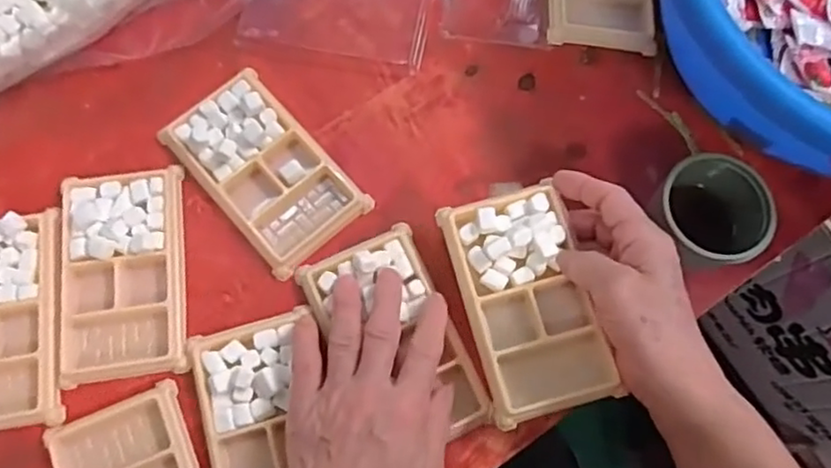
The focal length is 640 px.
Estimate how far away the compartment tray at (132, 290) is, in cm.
41.5
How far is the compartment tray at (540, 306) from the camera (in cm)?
38.9
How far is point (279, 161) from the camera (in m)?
0.428
